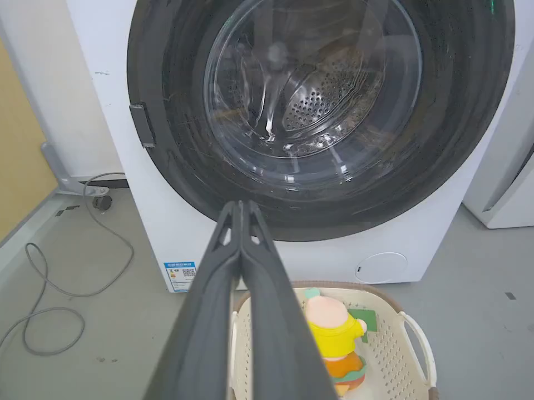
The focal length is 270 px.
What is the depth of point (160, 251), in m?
0.578
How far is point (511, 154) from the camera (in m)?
0.673
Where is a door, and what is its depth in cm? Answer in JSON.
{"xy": [172, 167], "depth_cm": 42.2}
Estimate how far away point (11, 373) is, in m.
0.569
